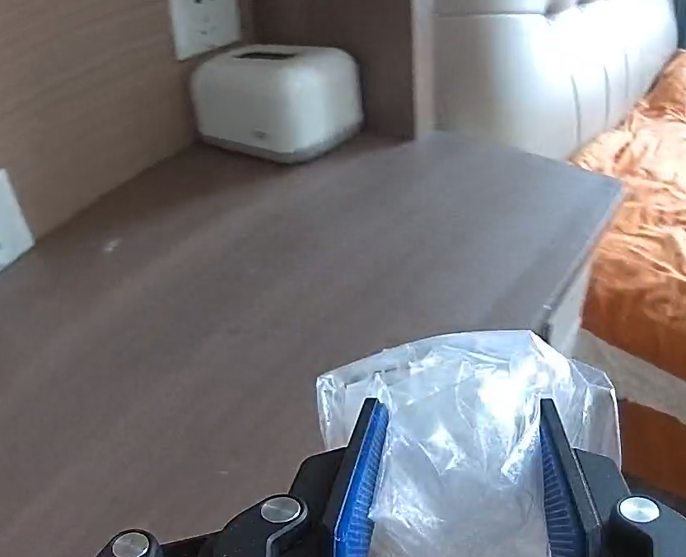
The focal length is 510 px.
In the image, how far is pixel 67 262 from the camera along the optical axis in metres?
0.397

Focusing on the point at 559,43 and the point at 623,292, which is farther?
the point at 559,43

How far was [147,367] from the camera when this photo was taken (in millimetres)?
287

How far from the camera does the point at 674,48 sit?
1488 mm

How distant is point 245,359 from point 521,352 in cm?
18.4

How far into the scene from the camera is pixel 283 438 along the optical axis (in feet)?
0.773

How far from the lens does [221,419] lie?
0.250m

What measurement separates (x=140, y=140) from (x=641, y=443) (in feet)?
2.853

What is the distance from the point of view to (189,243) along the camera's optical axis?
1.269 ft

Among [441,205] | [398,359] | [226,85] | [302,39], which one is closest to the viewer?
[398,359]

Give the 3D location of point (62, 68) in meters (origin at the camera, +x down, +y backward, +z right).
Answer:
(-0.194, -0.399, -0.277)

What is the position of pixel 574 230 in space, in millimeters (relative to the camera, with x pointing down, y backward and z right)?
(-36, -338, 166)

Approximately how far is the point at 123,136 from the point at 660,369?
75.5cm

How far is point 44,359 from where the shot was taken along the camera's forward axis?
304 millimetres

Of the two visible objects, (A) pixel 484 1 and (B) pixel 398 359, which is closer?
(B) pixel 398 359

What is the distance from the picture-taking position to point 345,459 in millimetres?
94

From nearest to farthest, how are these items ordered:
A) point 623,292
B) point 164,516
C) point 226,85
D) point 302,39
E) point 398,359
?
point 398,359, point 164,516, point 226,85, point 302,39, point 623,292

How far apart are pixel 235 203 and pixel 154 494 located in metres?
0.266

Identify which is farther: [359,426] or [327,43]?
[327,43]

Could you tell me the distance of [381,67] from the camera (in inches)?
18.29

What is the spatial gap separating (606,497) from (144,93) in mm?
534

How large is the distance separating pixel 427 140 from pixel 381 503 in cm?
43.0

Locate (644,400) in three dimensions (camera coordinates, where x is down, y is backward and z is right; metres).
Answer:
(0.188, -0.659, 0.453)
